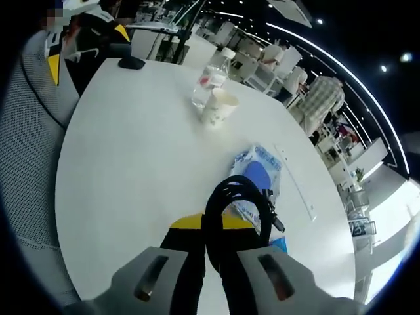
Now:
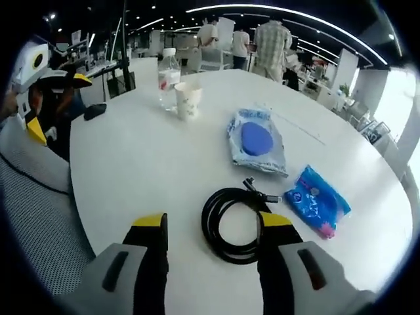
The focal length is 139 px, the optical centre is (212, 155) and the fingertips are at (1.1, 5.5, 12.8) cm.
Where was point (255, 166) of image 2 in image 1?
[238, 211]
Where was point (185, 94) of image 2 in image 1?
[217, 103]
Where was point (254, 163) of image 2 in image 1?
[238, 207]
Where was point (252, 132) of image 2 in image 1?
[256, 174]
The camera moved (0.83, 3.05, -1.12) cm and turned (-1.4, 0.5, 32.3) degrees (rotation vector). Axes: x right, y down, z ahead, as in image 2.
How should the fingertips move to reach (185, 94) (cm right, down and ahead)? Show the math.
Same point in image 1: (217, 103)
Lens distortion: too large to triangulate
Depth by eye: about 28.2 cm
Right of the camera: about -5.9 cm
Down from the camera: about -13.3 cm
Offset = (right, down, depth) - fingertips = (-5.9, -13.3, 28.2) - (1.1, 5.5, 12.8) = (-7.0, -18.8, 15.4) cm
If I closed now, would that point be between the fingertips? no
